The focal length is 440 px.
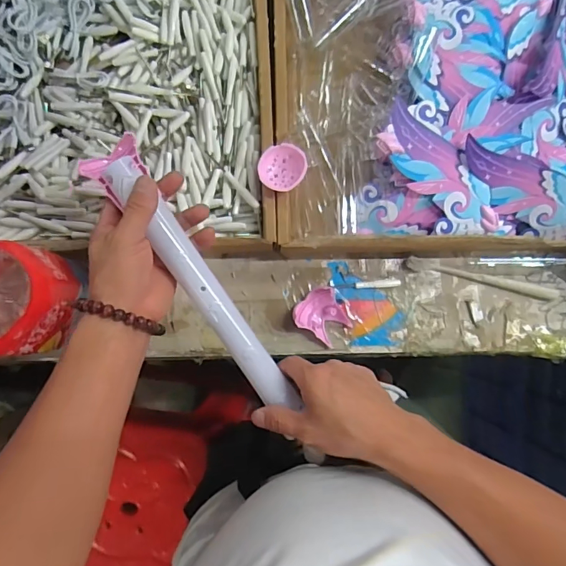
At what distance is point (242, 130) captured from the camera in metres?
0.49

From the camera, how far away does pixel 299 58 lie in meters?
0.52

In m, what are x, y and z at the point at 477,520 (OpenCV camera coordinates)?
(0.137, 0.167, 0.309)

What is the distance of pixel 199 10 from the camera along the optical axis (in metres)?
0.49

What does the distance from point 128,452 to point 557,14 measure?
839mm

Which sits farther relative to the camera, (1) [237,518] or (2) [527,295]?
(2) [527,295]

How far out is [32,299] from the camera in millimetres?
345

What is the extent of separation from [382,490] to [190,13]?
519 millimetres

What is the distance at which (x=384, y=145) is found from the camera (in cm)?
45.4

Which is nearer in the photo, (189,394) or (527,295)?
(527,295)

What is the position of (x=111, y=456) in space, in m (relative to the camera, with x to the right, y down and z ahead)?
(-0.127, 0.128, 0.325)

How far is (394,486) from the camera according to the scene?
34.2 cm

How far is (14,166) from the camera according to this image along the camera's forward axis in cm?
48.8

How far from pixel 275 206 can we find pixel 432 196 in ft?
0.56

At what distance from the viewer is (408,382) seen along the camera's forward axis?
3.925 ft

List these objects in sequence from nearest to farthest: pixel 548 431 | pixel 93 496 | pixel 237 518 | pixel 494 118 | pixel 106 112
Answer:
pixel 93 496
pixel 237 518
pixel 494 118
pixel 106 112
pixel 548 431

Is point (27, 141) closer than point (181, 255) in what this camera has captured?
No

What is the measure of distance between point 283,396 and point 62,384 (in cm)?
17.9

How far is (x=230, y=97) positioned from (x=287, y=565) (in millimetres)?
445

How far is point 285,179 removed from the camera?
1.521 feet

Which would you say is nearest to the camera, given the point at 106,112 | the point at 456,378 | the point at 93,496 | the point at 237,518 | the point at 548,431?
the point at 93,496

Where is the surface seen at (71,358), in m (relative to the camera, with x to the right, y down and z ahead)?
(-0.156, 0.055, 0.324)

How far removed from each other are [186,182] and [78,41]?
0.718 feet
